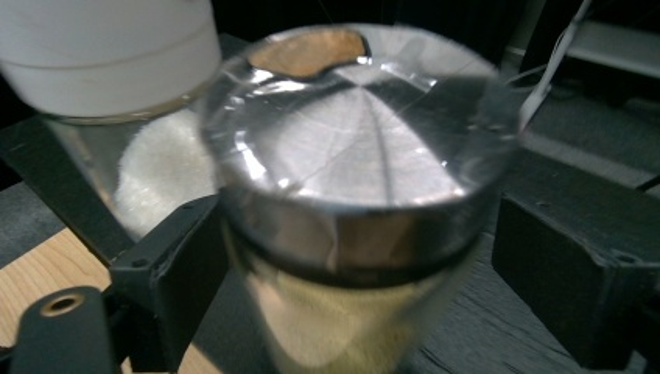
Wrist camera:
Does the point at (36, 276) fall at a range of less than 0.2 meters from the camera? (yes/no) no
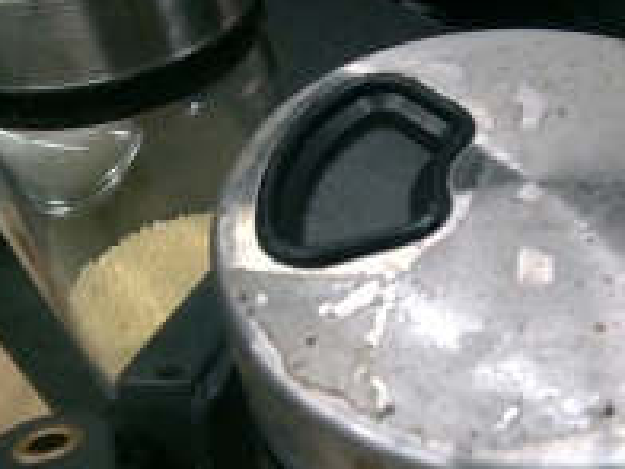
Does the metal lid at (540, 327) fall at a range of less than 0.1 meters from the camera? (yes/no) yes
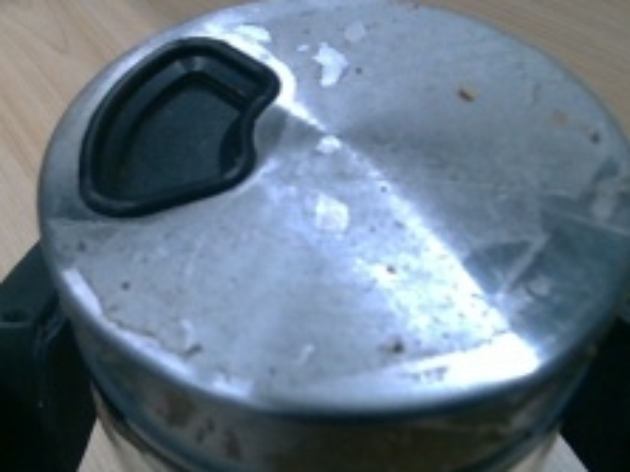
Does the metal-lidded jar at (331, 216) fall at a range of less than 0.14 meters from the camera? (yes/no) yes
